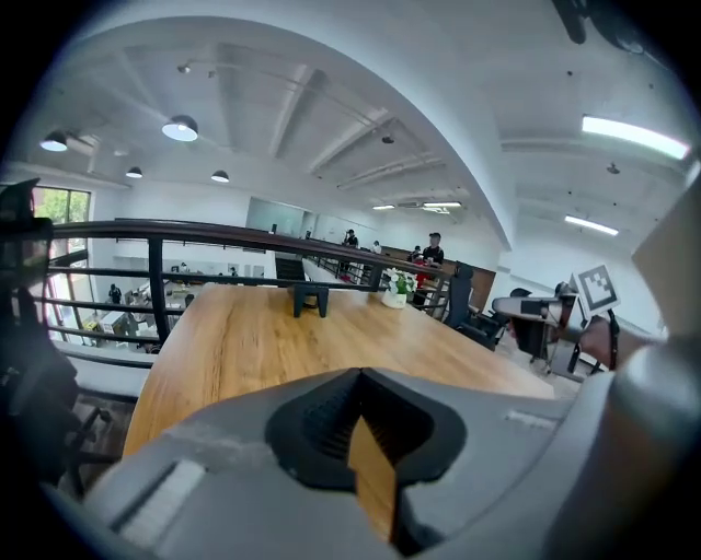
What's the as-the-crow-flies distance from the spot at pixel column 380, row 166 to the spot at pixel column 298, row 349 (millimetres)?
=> 5270 millimetres.
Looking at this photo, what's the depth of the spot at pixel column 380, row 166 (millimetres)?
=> 4178 millimetres.
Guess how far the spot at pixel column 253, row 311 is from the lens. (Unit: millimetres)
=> 500 millimetres.
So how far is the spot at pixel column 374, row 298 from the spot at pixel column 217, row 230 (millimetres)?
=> 888 millimetres.
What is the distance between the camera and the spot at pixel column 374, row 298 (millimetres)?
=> 981 millimetres.
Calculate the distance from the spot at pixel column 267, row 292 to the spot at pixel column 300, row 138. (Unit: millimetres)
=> 5067 millimetres.
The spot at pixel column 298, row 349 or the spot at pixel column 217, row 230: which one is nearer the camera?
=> The spot at pixel column 298, row 349.
